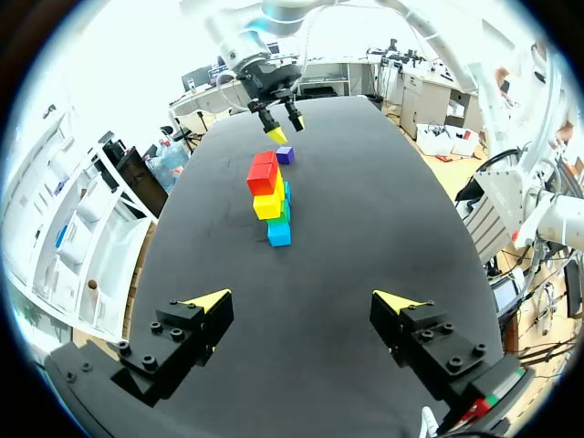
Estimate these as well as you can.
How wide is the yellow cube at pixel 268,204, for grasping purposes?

1.4 in

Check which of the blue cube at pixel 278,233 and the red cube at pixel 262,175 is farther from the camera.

the blue cube

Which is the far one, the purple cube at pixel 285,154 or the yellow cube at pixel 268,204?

the purple cube

